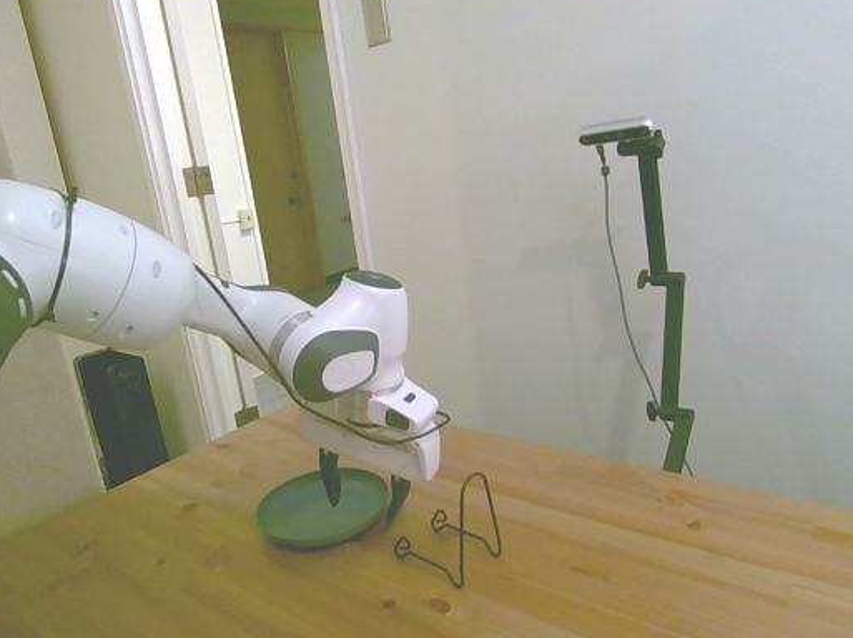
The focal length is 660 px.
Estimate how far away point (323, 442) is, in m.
0.873
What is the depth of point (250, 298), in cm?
75.6
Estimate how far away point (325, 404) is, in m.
0.849
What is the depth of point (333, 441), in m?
0.863
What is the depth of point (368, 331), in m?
0.732
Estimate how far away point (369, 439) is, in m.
0.834
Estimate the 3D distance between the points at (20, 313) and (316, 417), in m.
0.471
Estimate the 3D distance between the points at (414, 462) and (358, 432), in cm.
8.4
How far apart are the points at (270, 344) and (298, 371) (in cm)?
5.5
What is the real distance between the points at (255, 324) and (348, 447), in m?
0.217
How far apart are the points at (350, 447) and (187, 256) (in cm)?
37.5
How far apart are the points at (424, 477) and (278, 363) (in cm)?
24.2
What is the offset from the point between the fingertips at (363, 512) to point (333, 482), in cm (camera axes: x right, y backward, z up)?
-4.0, 0.9, 4.4
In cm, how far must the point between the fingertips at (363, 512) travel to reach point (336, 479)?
6.0
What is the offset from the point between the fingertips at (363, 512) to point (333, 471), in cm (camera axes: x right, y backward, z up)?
-4.0, 1.6, 6.1
